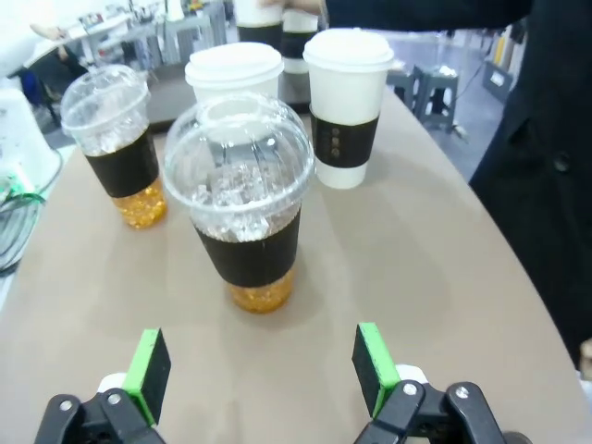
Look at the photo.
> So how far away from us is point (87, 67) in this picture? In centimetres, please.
216.9
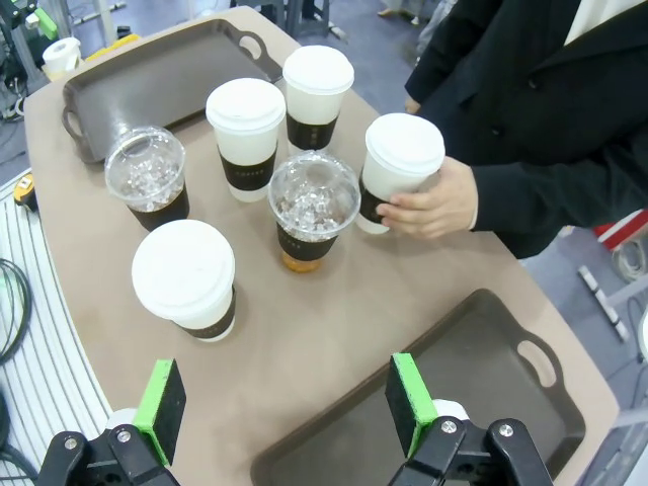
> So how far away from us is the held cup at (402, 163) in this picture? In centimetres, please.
36.9
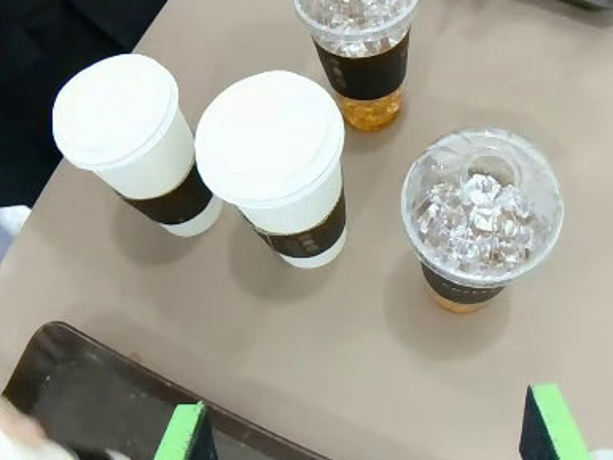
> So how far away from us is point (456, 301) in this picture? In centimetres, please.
38.9
